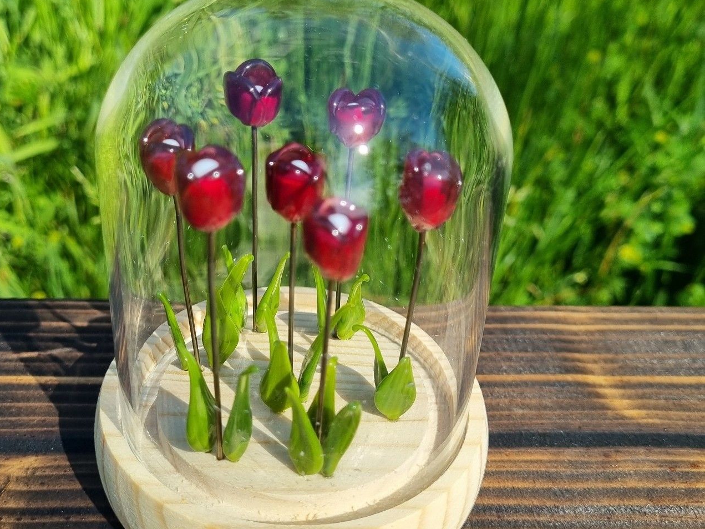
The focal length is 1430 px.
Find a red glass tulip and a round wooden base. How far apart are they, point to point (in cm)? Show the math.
Red glass tulip: at (335, 237), depth ≈ 29.9 cm
Round wooden base: at (265, 489), depth ≈ 31.9 cm
Gap in the image plane ≈ 5.8 cm
Depth gap = 31.9 − 29.9 = 2.0 cm
Distance = √(gap in the image plane² + depth gap²) = √(5.8² + 2.0²) = 6.1 cm
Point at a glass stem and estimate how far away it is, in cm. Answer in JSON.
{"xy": [214, 346], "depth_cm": 31.9}
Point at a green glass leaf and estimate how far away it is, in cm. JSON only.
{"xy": [277, 371], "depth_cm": 33.6}
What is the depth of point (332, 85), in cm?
37.1
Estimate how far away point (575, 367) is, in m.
0.385
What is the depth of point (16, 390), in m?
0.369
